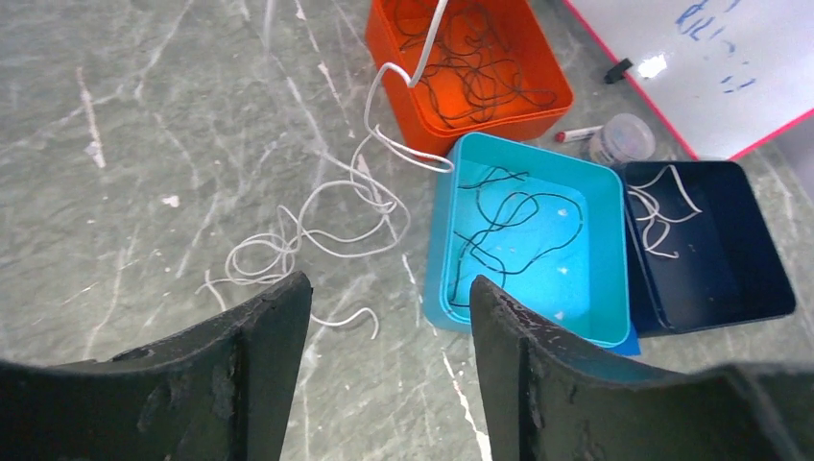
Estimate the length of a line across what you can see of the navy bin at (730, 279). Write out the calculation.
True span ≈ 19.4 cm
Edge pixels: (694, 162), (715, 327)
Span in the image = sqrt((715 - 694)^2 + (327 - 162)^2) = 166 px
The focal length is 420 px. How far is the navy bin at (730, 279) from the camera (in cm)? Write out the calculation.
Distance from the camera = focal length * true span / span in the image = 420 * 19.4 / 166 = 49.1 cm
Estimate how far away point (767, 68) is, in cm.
46.1
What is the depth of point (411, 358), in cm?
37.8
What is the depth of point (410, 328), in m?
0.386
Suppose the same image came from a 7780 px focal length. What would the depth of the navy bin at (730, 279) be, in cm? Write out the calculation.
Distance from the camera = focal length * true span / span in the image = 7780 * 19.4 / 166 = 909.2 cm
